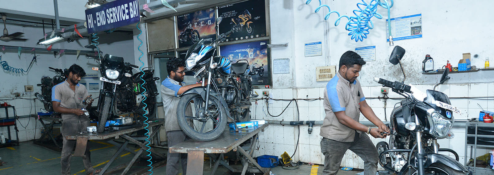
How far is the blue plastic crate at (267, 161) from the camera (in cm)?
434.4
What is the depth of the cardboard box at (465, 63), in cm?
331.8
